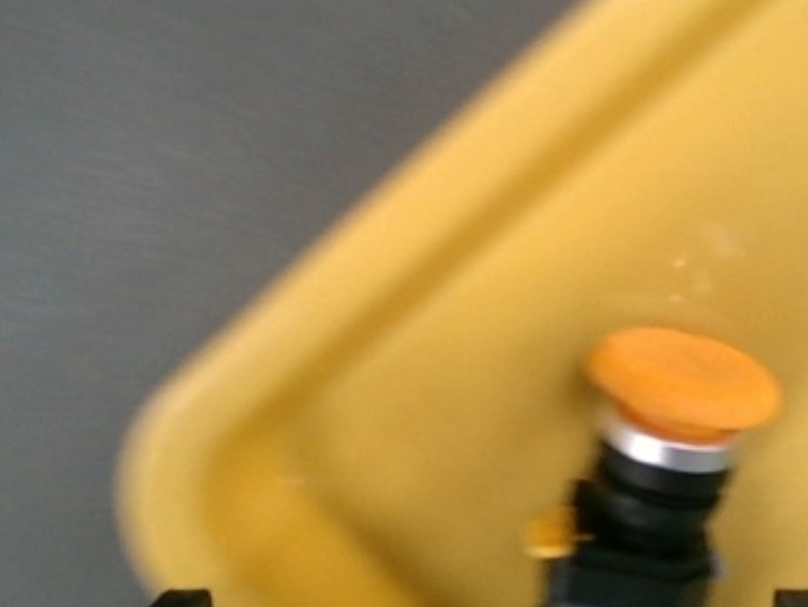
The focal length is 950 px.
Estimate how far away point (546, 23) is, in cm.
20.1
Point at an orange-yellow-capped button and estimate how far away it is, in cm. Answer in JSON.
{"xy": [686, 384], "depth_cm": 18.9}
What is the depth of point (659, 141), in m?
0.20
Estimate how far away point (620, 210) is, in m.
0.21
